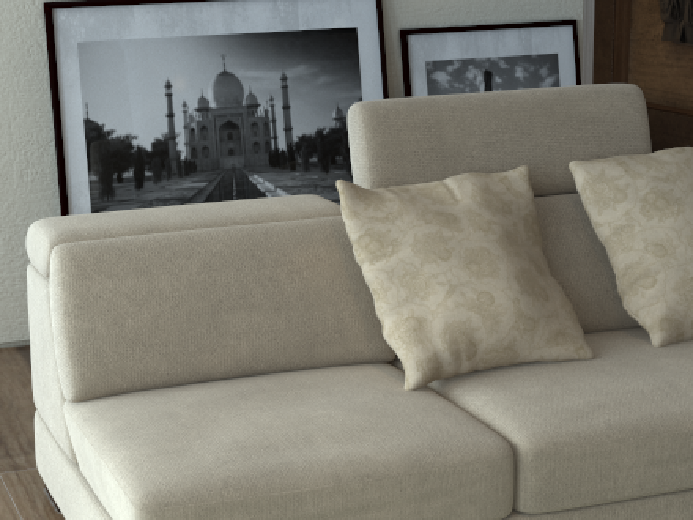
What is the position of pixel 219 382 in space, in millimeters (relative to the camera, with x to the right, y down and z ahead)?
(-278, 267, 3058)

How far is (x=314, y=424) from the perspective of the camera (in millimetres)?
2798

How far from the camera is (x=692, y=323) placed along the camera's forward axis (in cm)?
336

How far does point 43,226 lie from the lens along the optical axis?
3189 mm

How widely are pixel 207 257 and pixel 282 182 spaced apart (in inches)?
64.9

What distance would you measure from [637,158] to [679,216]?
19 centimetres

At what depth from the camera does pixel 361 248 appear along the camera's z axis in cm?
312

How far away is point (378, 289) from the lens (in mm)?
3093

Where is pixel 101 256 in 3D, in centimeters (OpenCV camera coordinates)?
(-53, -1, 302)

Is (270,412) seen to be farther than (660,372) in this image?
No

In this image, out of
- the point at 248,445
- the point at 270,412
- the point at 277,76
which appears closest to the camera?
the point at 248,445

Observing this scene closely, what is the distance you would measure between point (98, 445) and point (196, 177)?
1.97 metres

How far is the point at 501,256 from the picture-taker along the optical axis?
317 cm

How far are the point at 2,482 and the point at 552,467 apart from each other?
4.70ft

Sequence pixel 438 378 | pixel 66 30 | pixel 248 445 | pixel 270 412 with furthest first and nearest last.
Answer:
pixel 66 30 → pixel 438 378 → pixel 270 412 → pixel 248 445

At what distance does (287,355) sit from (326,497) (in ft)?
1.80

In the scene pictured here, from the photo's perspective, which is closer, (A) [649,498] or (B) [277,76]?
(A) [649,498]

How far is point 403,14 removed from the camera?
491 cm

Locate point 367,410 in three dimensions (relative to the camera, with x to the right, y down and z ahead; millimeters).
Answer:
(40, 305, 2880)

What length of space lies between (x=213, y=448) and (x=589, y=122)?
4.60ft

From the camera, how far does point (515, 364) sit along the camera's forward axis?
3179 mm

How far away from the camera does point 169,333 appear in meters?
3.01

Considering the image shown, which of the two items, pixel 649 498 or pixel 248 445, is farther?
pixel 649 498
